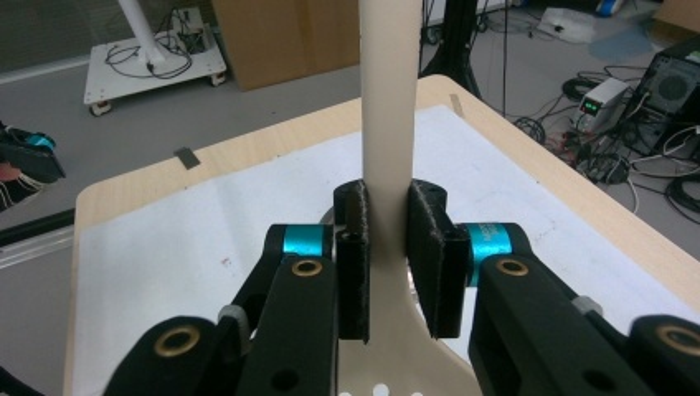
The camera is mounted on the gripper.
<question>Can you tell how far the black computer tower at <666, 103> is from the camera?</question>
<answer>Depth: 1246 millimeters.</answer>
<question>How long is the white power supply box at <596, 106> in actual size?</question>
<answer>close to 254 millimeters</answer>
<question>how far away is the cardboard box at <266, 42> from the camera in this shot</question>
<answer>Estimated at 1710 millimeters.</answer>
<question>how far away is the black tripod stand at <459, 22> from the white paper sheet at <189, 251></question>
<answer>Looks like 1201 millimeters.</answer>
